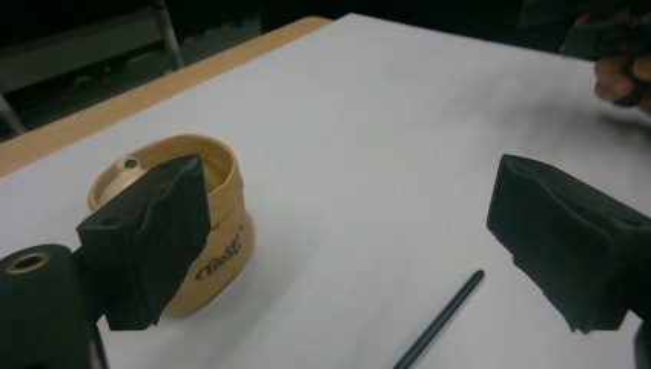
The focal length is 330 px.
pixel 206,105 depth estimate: 38.7 cm
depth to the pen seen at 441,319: 19.7 cm
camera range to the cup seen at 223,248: 19.1 cm
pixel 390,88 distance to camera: 41.7 cm
